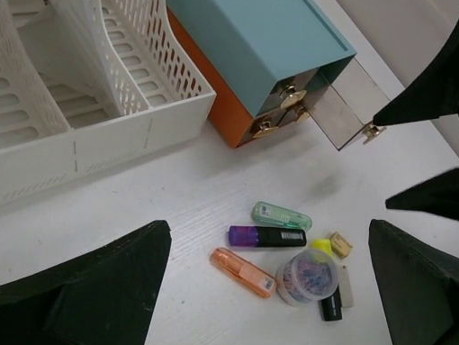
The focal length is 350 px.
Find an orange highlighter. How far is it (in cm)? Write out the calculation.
Position in the image: (238, 268)
Endpoints: (214, 250), (273, 291)
Size in the image = sqrt((273 - 214)^2 + (291 - 250)^2) = 72 px
Actual size ≈ 8.5 cm
Distance from the camera = focal length * actual size / size in the image = 350 * 8.5 / 72 = 41.3 cm
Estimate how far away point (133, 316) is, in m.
0.113
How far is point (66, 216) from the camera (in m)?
0.365
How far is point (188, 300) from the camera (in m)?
0.381
